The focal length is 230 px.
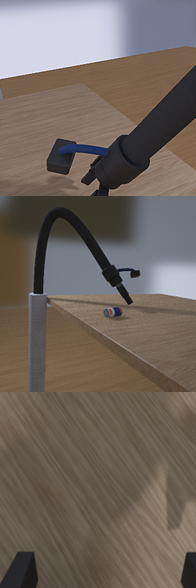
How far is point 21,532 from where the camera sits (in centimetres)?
12.8

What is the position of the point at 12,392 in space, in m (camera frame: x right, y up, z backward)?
(-0.053, 0.060, -0.143)

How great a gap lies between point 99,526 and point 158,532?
3.7cm

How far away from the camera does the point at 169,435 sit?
15.9 centimetres

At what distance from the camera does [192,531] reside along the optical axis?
149 millimetres

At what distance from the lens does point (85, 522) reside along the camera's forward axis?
0.447 ft

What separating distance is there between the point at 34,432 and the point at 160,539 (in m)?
0.101

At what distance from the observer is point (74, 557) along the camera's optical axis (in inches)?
5.16

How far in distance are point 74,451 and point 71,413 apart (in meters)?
0.025

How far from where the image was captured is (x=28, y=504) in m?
0.132

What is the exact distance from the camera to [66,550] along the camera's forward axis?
0.131 meters

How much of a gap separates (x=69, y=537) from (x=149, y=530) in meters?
0.049

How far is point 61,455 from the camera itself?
0.464 ft

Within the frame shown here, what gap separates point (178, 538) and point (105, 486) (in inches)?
2.20

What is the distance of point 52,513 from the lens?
13.4 centimetres

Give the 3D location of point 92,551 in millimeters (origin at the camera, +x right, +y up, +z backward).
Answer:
(-3, -35, -134)

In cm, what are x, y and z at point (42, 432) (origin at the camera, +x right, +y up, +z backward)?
(-3.4, 3.5, -14.2)
